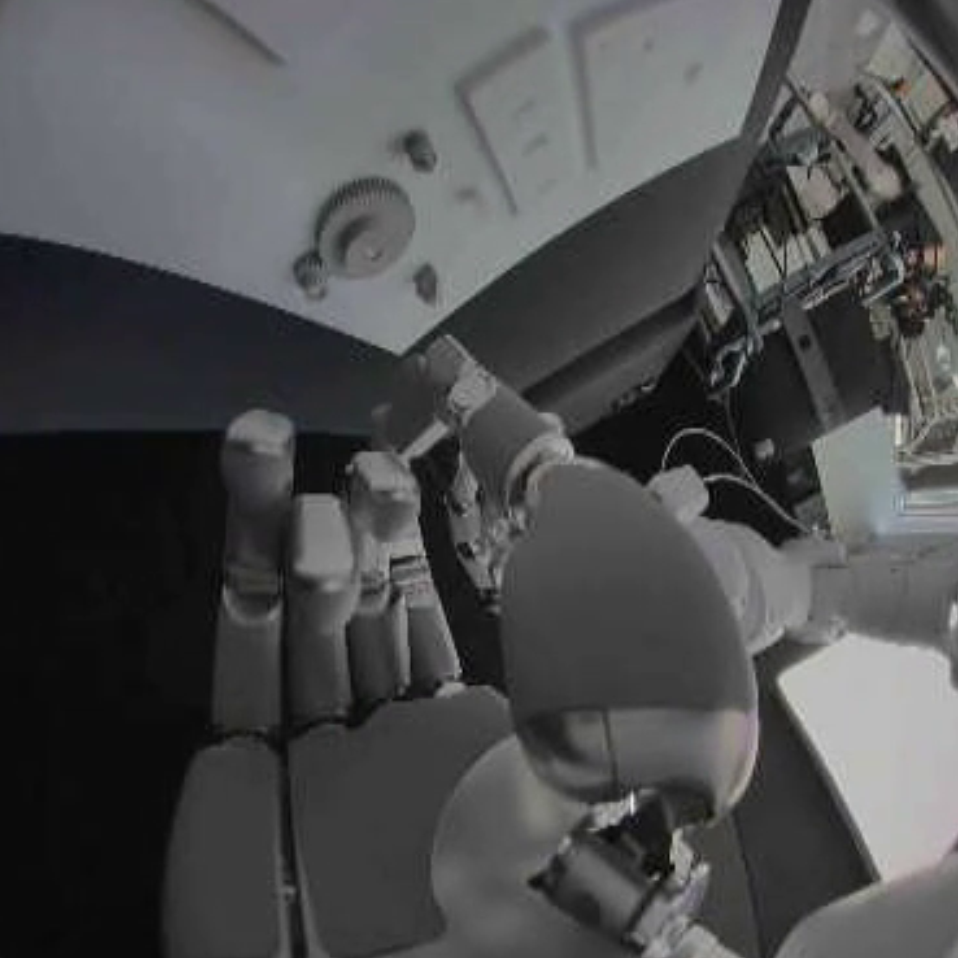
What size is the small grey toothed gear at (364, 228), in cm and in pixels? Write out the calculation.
Physical span ~ 4.8 cm
Opposite edges: (364, 180), (364, 276)
Span in pixels = 276 - 180 = 96 px
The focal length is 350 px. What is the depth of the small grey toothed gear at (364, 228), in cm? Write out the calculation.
Distance from the camera = focal length * physical span / span in pixels = 350 * 4.8 / 96 = 17.5 cm
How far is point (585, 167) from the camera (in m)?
0.21
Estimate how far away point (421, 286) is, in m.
0.25
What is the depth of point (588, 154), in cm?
19.5
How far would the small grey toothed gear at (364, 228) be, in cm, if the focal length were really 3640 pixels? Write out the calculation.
Distance from the camera = focal length * physical span / span in pixels = 3640 * 4.8 / 96 = 182.0 cm
